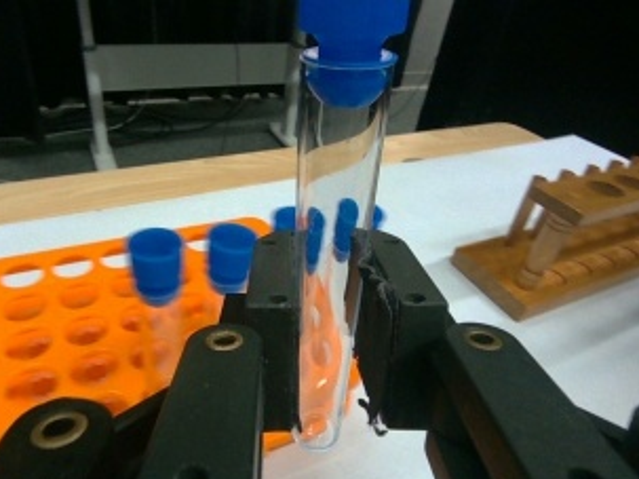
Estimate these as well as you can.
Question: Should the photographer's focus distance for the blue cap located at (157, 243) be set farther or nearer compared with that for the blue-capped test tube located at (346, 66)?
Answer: Farther

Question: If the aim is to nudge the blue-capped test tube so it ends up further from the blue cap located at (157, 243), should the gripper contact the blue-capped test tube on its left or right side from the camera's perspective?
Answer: Left

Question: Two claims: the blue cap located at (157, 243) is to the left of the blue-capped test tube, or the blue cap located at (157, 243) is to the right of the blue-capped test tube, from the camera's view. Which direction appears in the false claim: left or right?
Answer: Right

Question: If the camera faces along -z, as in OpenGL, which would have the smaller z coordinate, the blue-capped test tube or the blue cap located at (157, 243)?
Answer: The blue cap

